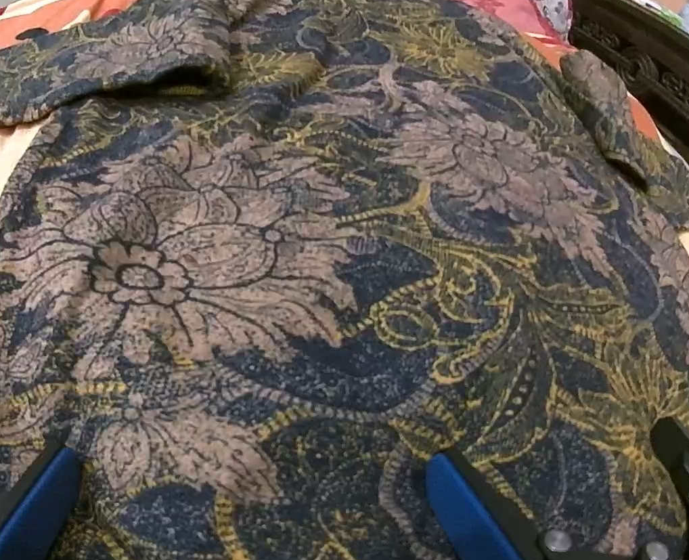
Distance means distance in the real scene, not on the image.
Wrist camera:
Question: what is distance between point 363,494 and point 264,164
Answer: 14.3 centimetres or so.

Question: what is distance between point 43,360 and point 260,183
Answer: 11.2 centimetres or so.

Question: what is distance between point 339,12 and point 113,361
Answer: 35.4 centimetres or so.

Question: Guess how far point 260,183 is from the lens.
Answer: About 17.3 centimetres.

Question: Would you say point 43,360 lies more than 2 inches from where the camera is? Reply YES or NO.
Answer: YES

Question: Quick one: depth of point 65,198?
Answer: Roughly 14.0 centimetres.

